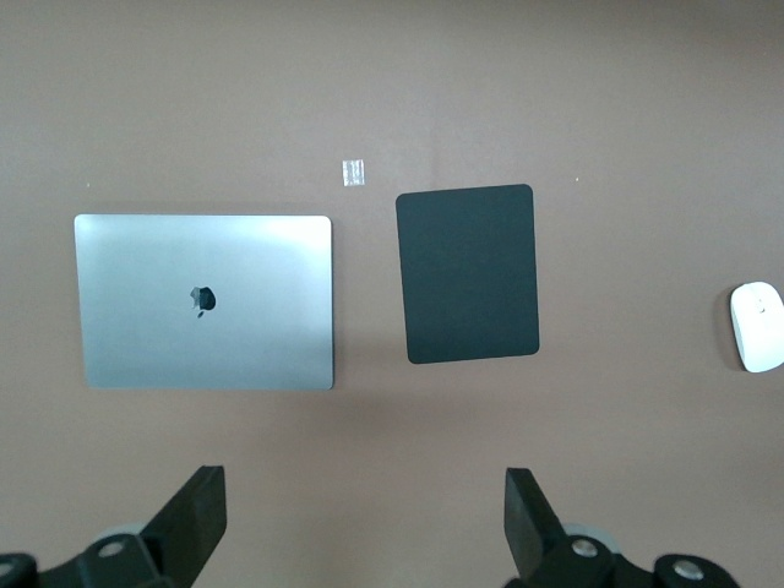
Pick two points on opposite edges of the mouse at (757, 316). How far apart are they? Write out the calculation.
True size ~ 11.1 cm
Opposite edges: (757, 282), (757, 371)
Apparent size = 371 - 282 = 89 px
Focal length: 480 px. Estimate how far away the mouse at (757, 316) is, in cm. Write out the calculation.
Depth = focal length * true size / apparent size = 480 * 11.1 / 89 = 59.9 cm
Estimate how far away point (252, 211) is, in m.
0.56
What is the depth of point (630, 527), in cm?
61.7
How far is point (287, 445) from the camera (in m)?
0.60
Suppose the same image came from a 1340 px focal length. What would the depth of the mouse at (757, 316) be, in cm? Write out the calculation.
Depth = focal length * true size / apparent size = 1340 * 11.1 / 89 = 167.1 cm
